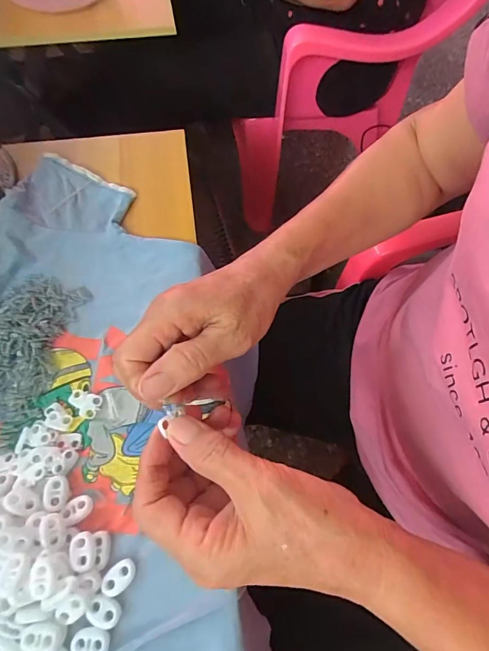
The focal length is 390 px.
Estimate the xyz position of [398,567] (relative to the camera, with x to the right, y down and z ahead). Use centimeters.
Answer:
(7.6, 11.8, 19.4)

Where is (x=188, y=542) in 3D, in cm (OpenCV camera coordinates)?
(-2.6, 10.3, 19.7)

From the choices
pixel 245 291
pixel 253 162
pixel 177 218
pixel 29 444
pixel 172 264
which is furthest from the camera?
pixel 253 162

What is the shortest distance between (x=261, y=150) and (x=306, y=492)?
79.1cm

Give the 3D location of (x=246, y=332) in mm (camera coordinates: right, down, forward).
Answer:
(2, 4, 241)

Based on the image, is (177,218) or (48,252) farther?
(177,218)

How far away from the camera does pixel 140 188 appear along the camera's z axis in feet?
1.694

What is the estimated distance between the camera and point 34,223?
0.395 metres

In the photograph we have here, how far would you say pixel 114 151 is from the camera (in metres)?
0.467

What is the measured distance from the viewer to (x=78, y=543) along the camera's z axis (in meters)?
0.274

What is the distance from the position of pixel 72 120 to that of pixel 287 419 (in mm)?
783

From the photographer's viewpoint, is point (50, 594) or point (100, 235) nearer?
point (50, 594)

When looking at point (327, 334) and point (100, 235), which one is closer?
point (100, 235)

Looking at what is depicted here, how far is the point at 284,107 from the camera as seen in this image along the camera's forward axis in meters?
0.705

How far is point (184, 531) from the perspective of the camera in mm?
200

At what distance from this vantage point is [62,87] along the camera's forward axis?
0.761m

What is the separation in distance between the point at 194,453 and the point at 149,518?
0.118 ft

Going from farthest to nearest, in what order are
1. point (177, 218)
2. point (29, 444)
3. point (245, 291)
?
point (177, 218)
point (29, 444)
point (245, 291)

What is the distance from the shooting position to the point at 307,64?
62.8 cm

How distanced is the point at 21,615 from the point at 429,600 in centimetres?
23.8

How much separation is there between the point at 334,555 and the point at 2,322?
1.003ft

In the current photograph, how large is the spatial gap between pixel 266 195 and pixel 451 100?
657mm

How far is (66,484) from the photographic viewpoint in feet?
0.964
